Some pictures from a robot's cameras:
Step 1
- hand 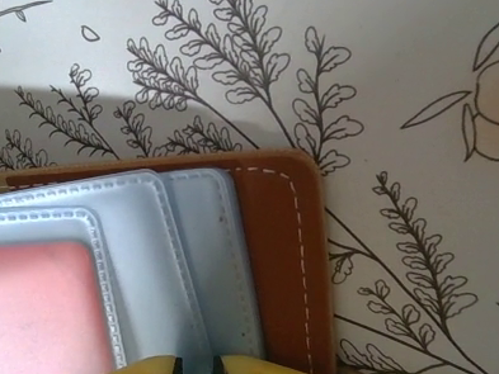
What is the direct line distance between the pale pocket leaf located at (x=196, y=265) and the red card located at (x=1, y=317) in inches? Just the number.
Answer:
1.6
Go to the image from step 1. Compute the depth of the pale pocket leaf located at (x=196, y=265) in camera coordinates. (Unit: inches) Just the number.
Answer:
3.3
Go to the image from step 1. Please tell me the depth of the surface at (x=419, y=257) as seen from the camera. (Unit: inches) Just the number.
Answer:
3.1
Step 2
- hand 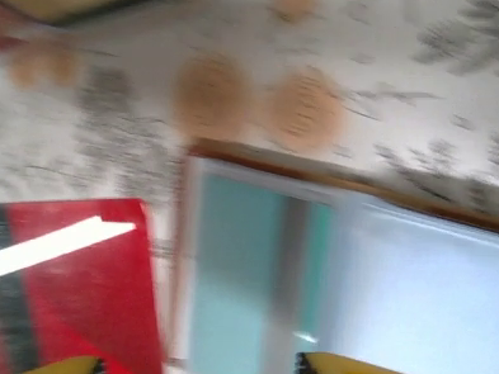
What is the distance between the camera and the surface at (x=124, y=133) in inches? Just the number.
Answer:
9.1
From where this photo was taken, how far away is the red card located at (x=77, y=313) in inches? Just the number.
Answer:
5.0
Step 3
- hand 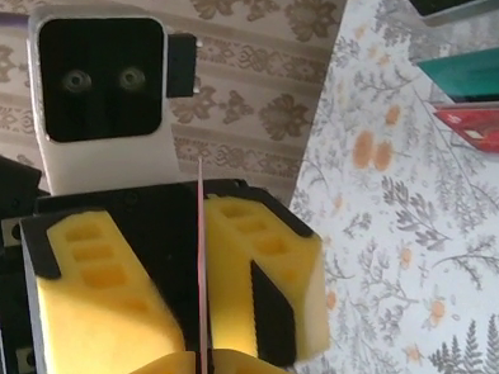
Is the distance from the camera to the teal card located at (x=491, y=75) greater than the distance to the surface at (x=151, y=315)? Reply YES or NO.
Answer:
YES.
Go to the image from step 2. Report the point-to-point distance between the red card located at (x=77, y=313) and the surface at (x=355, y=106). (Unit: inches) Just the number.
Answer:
4.1
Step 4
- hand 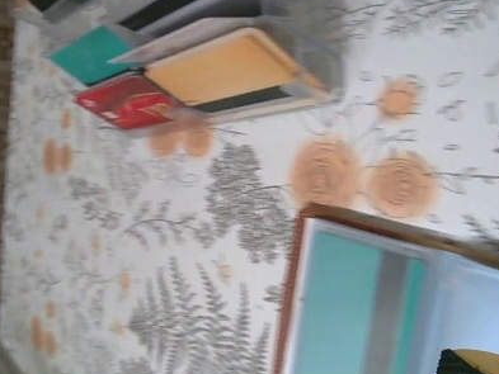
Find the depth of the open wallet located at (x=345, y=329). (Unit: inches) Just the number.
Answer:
9.1
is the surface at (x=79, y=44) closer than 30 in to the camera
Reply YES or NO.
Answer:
YES.
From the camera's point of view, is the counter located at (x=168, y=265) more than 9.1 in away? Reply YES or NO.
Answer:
YES.
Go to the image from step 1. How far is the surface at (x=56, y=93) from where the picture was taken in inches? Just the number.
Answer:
3.8
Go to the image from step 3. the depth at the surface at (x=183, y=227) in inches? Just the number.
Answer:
7.0
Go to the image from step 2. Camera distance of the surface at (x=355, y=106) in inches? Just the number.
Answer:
6.4
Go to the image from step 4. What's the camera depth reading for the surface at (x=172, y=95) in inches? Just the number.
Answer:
11.4
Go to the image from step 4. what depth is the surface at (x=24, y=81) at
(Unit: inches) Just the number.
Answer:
22.4
